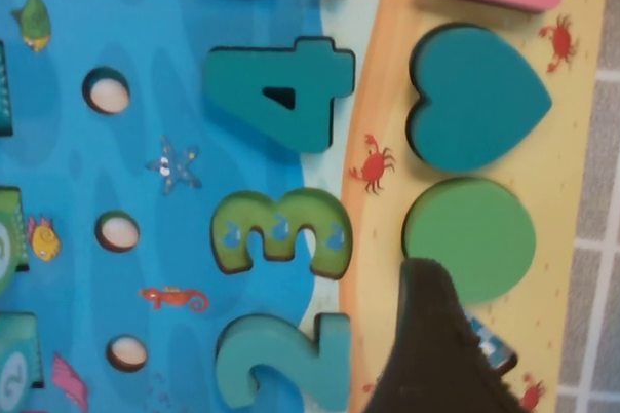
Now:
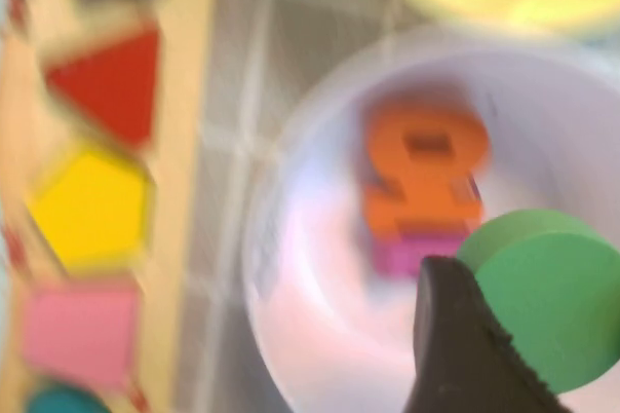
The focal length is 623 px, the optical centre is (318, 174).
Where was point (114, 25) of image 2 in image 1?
out of view
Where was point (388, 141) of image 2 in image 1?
out of view
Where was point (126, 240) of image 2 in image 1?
out of view
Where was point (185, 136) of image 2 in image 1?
out of view
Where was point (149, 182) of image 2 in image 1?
out of view
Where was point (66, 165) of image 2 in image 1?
out of view
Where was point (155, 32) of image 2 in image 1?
out of view
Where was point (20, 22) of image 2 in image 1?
out of view
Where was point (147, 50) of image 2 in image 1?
out of view
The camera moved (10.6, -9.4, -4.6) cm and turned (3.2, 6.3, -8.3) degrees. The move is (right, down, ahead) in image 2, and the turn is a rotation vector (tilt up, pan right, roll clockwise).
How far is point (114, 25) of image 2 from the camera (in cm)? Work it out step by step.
Match in image 1: out of view, so can't triangulate
Depth by eye ≈ 18.8 cm
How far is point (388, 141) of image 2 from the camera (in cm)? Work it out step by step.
Match in image 1: out of view, so can't triangulate
Depth by eye ≈ 19.5 cm
